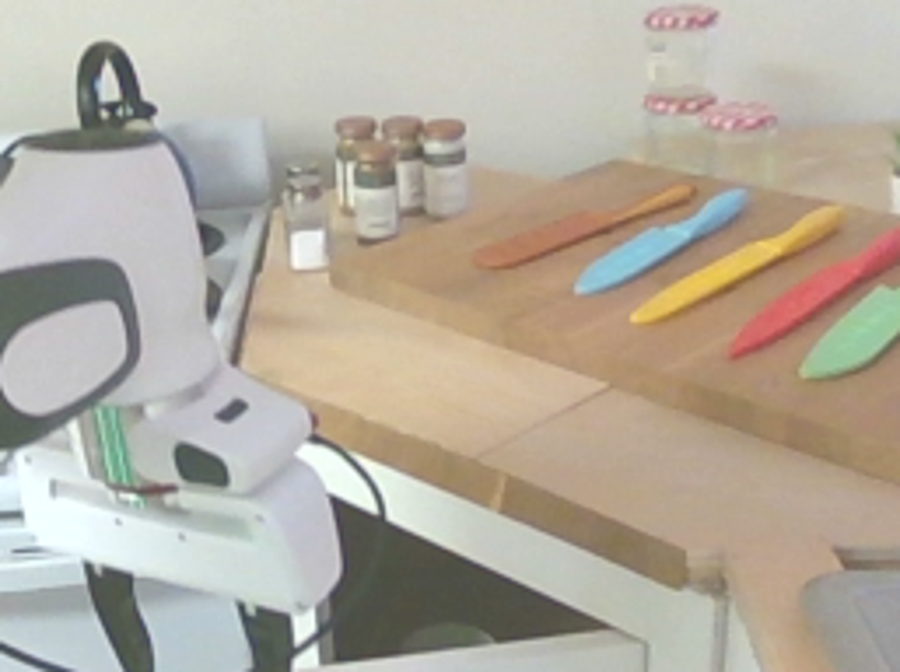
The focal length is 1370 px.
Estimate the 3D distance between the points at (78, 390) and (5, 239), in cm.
7.7
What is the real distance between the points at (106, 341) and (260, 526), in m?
0.14
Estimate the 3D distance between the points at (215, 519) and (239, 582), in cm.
3.7
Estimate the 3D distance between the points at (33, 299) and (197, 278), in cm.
11.0
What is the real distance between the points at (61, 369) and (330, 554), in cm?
18.7
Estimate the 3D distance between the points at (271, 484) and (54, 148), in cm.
19.9
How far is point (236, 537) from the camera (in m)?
0.72
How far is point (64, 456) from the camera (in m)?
0.77
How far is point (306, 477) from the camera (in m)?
0.71
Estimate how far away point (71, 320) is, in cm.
62.3
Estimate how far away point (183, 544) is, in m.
0.75
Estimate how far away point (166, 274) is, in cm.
67.5
